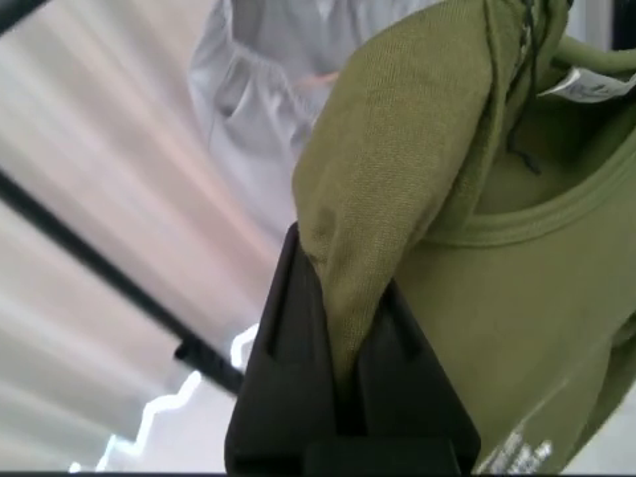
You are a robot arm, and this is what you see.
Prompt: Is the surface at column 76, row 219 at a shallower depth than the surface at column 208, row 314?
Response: yes

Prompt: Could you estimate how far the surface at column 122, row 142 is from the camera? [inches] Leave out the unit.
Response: 38.5

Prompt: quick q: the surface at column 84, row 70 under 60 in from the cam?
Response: yes

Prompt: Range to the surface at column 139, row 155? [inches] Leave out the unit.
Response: 39.9

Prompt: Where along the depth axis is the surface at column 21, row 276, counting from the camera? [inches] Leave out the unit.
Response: 39.4

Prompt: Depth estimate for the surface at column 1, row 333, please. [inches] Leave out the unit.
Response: 40.9

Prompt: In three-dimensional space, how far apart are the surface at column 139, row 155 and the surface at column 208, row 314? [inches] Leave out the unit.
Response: 22.2

